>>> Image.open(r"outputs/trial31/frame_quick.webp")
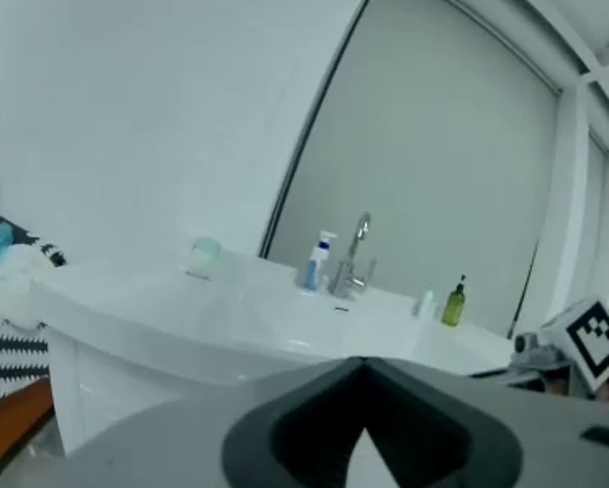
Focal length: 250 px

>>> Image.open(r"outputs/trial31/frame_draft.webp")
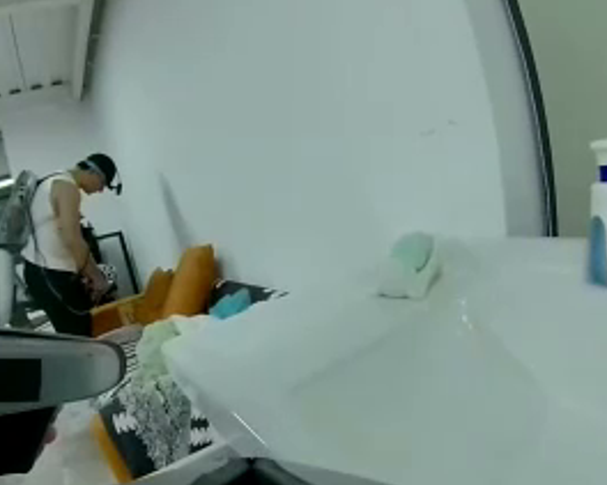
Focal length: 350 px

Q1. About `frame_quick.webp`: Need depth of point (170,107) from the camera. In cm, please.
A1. ~72.6cm

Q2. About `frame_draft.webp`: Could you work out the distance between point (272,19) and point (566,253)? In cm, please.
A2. ~83.5cm

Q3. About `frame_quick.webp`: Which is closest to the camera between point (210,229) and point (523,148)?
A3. point (210,229)

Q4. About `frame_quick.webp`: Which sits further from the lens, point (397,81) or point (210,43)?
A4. point (397,81)

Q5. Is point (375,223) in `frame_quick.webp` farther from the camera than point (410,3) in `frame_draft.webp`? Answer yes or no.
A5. yes

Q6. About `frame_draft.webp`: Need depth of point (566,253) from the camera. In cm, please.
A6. ~44.0cm

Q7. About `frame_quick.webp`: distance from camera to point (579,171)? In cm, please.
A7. ~93.8cm

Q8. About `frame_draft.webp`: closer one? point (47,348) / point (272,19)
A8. point (47,348)

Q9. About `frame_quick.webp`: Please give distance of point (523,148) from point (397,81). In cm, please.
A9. ~91.3cm

